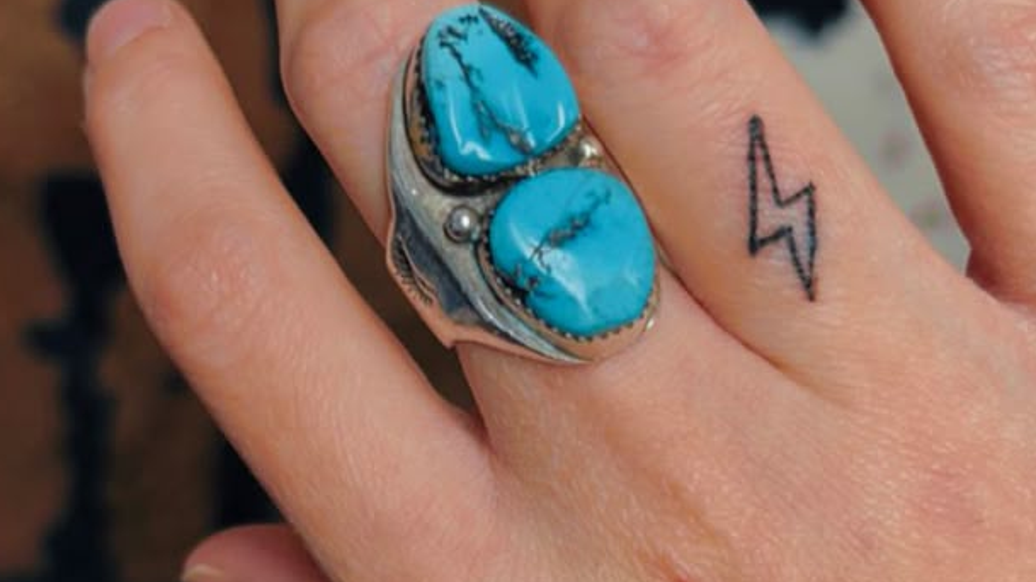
Query: Ignore everything else; how wide is the oval turquoise stone @ (492, 94)? Reply in plain English.
Result: About 1.3 cm.
Query: Along whichever side is longest, how long is the turquoise ring @ (511, 198)? Reply in plain English.
Result: Roughly 3.4 cm.
Query: In the real world, how wide is the turquoise ring @ (511, 198)? Reply in plain English.
Result: That'd be about 2.2 cm.
